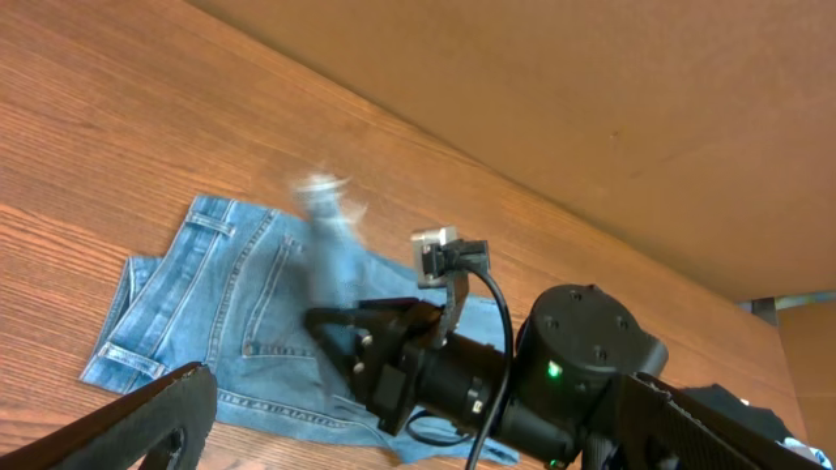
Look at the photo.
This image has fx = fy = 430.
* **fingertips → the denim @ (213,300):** 43.0 centimetres
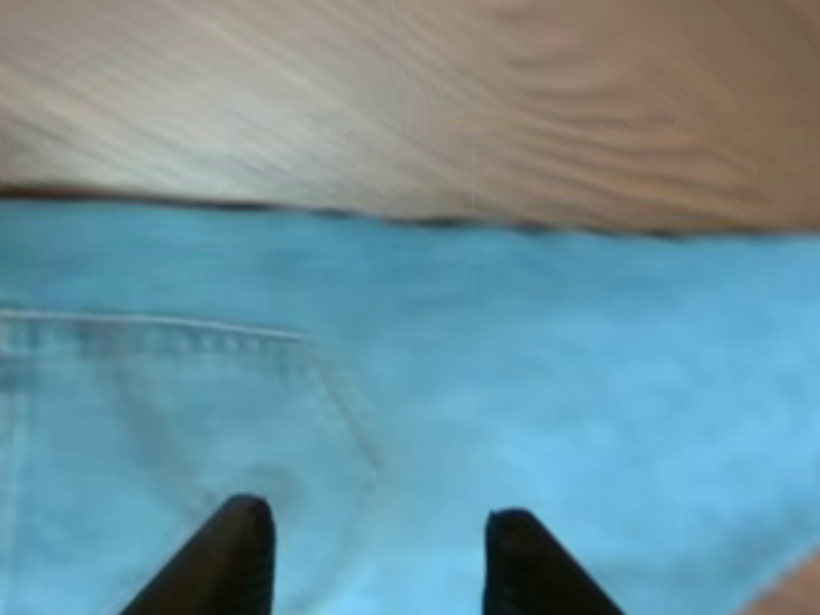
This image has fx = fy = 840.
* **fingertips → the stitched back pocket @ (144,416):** 21.2 centimetres
